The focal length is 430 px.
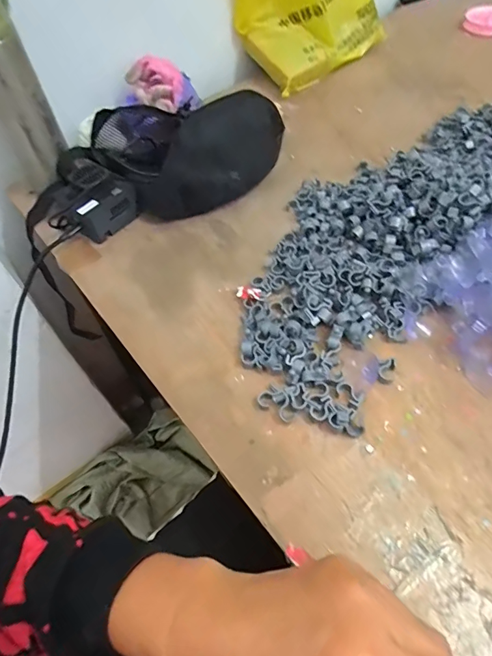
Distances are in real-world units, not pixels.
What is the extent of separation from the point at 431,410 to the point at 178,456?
2.490 ft

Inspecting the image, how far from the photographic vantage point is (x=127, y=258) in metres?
0.520

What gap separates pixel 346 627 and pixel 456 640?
0.175m

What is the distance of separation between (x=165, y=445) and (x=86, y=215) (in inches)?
25.50

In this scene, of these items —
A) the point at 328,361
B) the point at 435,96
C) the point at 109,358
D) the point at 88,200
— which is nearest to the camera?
the point at 328,361

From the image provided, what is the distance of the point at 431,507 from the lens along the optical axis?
335 mm

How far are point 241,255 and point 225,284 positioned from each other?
50mm

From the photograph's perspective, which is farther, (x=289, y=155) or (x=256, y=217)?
(x=289, y=155)

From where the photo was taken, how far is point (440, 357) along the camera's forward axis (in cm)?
41.1

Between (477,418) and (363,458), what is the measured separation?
0.357 feet

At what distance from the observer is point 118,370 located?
108.8 cm

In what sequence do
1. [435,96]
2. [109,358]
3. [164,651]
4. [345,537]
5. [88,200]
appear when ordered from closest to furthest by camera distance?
[164,651] → [345,537] → [88,200] → [435,96] → [109,358]

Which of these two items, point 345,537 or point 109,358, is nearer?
point 345,537

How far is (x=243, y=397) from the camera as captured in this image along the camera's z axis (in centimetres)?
39.7

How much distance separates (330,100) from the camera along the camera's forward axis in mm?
704

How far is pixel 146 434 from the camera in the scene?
1009 millimetres

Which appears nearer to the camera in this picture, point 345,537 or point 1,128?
point 345,537

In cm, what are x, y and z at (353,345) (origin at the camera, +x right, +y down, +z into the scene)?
(10.5, 1.7, 41.9)

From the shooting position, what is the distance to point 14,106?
50.2 cm

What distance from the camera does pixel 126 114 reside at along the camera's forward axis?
57.6cm

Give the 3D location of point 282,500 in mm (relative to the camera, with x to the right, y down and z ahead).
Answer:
(29, 138, 344)

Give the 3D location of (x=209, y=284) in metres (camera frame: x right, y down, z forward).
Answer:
(-0.041, -0.049, 0.489)

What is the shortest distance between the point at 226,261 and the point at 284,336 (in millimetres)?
144
